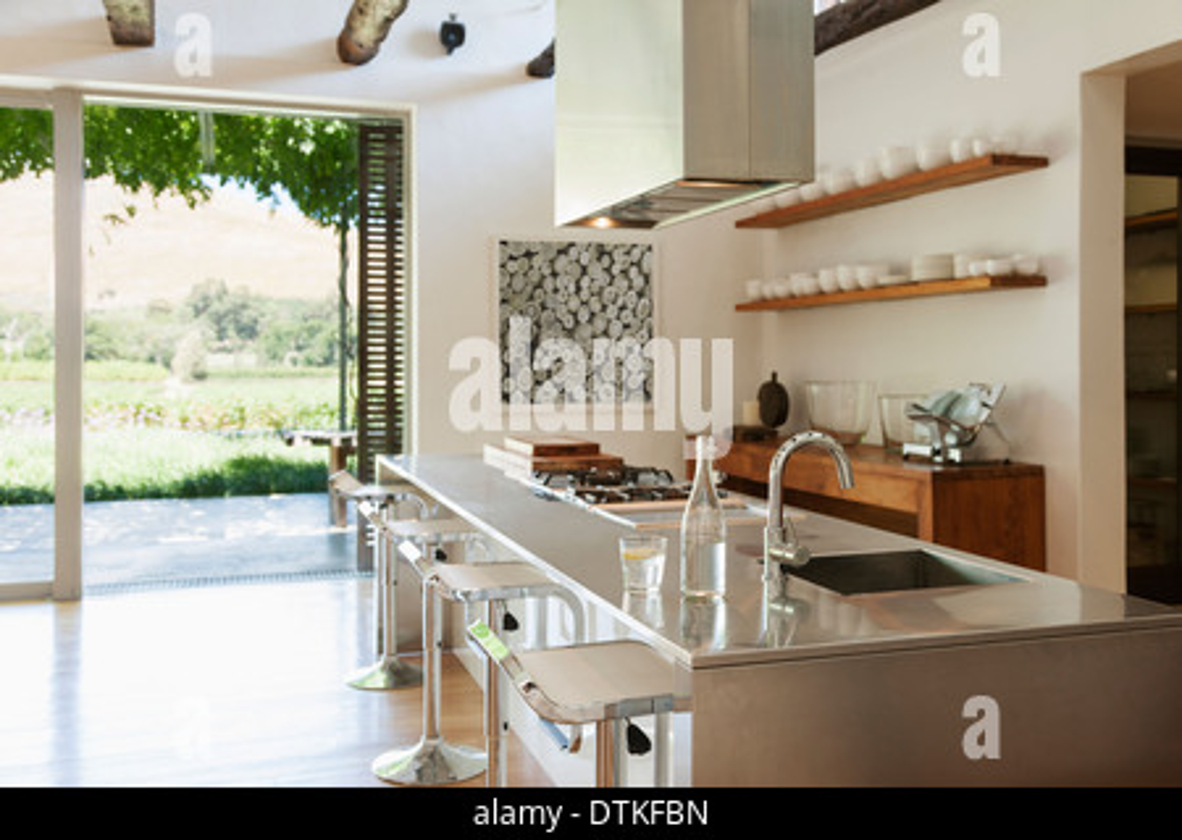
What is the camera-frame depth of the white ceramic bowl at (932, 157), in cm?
453.5
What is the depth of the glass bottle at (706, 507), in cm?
206.8
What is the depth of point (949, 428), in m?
4.340
